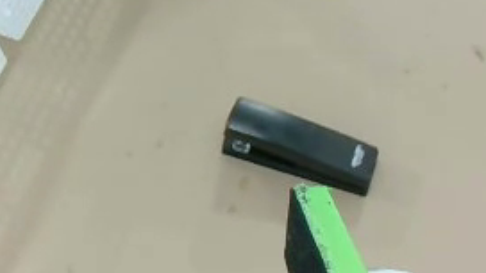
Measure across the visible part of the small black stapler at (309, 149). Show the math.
Real size ≈ 11.0 cm
Edges: (228, 123), (372, 170)
Apparent size = √((372 - 228)² + (170 - 123)²) = 151 px
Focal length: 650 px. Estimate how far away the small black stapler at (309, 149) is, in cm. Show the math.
Distance from the camera = focal length · real size / apparent size = 650 · 11.0 / 151 = 47.4 cm
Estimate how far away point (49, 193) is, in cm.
52.1
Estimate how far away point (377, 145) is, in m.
0.487
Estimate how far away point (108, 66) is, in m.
0.569
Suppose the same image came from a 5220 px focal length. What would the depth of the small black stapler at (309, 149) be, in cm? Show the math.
Distance from the camera = focal length · real size / apparent size = 5220 · 11.0 / 151 = 380.3 cm
